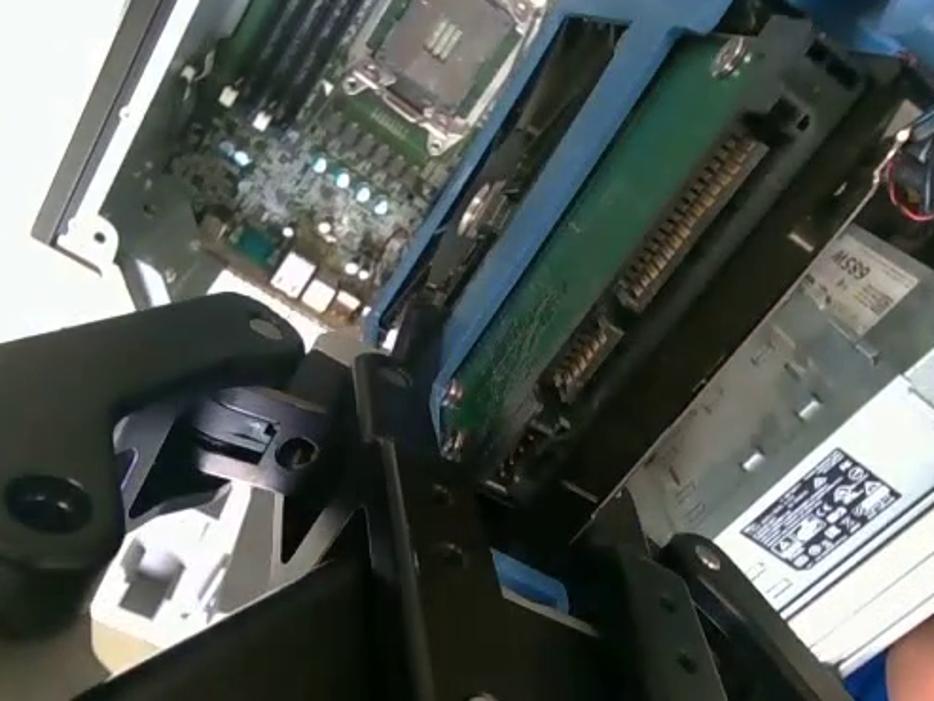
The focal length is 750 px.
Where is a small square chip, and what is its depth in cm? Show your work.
Pixel: (449, 36)
Edge pixels: (402, 16), (493, 74)
Apparent size = √((493 - 402)² + (74 - 16)²) = 108 px
True size ≈ 5.7 cm
Distance from the camera = focal length × true size / apparent size = 750 × 5.7 / 108 = 39.6 cm
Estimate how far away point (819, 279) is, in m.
0.422
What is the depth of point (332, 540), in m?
0.100
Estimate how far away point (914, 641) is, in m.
0.887
